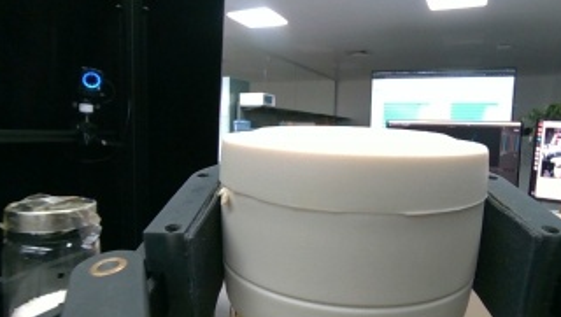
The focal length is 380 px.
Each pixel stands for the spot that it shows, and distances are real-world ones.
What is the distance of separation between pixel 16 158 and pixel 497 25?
4.64m

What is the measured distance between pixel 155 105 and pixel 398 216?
4.697 feet

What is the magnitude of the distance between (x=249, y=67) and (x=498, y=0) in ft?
10.40

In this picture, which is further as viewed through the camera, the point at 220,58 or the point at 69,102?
the point at 220,58

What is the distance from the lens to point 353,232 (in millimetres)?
67

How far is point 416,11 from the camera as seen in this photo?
405.0 centimetres

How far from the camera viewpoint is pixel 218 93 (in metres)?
1.65

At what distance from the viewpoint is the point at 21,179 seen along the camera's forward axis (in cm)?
112.7

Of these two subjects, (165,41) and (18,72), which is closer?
(18,72)

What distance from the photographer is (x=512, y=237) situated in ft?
0.24

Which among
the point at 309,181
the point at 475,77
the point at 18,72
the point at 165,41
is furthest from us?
the point at 475,77

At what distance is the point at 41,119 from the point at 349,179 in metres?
1.33

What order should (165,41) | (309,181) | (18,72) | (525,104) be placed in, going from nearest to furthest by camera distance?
(309,181)
(18,72)
(165,41)
(525,104)

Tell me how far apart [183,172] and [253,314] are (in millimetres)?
1500

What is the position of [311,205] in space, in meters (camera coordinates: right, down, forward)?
(0.006, 0.009, 0.068)

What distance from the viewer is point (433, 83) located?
14.335 feet

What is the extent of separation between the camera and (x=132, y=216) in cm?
128.9

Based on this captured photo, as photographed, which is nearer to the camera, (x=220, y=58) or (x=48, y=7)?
(x=48, y=7)

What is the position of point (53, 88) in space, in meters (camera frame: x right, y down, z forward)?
(-0.683, -0.211, 1.199)

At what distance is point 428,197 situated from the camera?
6.7cm

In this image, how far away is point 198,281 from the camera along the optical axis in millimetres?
76

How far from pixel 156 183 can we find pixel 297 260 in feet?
4.72

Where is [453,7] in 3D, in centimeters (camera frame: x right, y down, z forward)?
(180.2, -157.4, 387.7)
